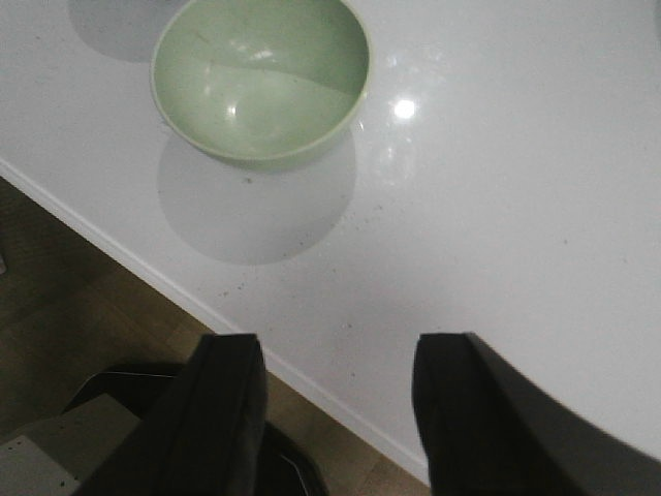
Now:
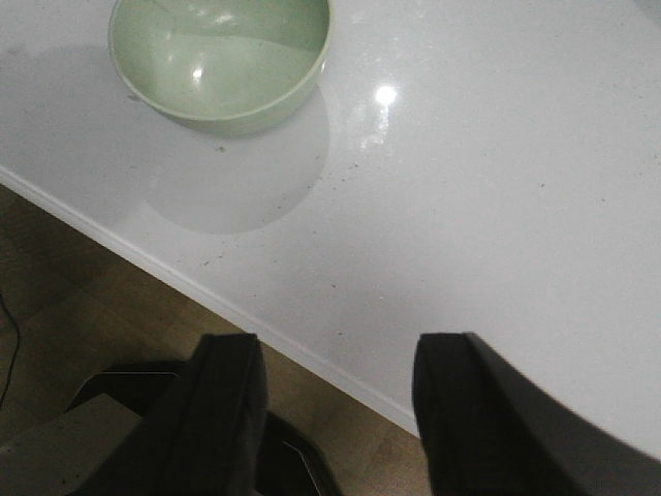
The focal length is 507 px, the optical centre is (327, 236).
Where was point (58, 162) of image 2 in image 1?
[89, 181]
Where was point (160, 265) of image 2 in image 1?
[181, 291]
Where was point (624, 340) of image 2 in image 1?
[635, 405]
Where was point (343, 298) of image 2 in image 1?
[359, 339]
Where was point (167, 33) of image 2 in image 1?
[207, 64]
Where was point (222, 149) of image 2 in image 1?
[249, 180]
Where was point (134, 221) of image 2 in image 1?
[159, 246]
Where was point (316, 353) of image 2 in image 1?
[329, 394]
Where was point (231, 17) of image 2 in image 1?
[271, 53]
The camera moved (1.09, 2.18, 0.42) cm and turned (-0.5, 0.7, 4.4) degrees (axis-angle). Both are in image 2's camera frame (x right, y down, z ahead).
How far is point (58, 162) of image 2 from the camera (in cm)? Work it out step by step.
In image 1: (89, 181)
Lens distortion: small
With the camera's turn undone = (89, 181) rotated by (0.5, -0.7, -4.4) degrees = (77, 195)
Disparity in y = 195 − 162 = 33 px
Pixels from centre = 195 − 236 = -41 px
Depth = (focal length × move down − pixels from centre × move ahead) / disparity = (507 × 2.18 − (-41) × 0.42) / 33 = (1105.26 − (-17.22)) / 33 = 1122.48 / 33 = 34.0 cm
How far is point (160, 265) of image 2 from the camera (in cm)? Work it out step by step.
In image 1: (181, 291)
Lens distortion: small
With the camera's turn undone = (181, 291) rotated by (0.5, -0.7, -4.4) degrees = (179, 298)
Disparity in y = 298 − 265 = 33 px
Pixels from centre = 298 − 236 = 62 px
Depth = (focal length × move down − pixels from centre × move ahead) / disparity = (507 × 2.18 − 62 × 0.42) / 33 = (1105.26 − 26.04) / 33 = 1079.22 / 33 = 32.7 cm
